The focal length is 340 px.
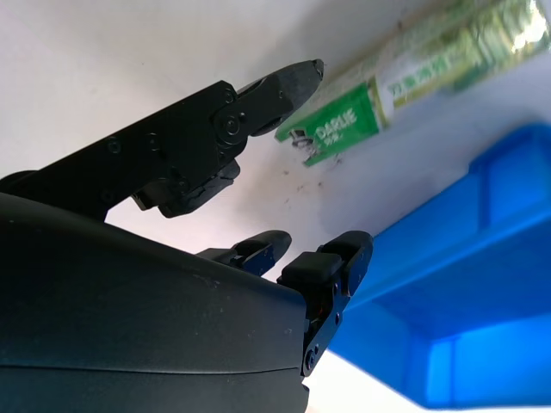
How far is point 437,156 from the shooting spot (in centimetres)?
22.1

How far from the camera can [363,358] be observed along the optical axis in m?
0.30

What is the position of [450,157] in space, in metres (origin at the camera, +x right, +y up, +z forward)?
(0.110, 0.033, 0.220)

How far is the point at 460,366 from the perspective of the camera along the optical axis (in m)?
0.32

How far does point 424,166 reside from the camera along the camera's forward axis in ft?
0.75

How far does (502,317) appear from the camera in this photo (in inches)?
11.86

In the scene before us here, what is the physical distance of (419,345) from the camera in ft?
1.12

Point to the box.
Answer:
[413,72]

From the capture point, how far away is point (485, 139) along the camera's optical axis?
20.7cm

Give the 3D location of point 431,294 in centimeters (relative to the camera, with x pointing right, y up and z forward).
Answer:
(13.4, -7.9, 30.3)

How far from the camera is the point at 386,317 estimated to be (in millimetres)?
335
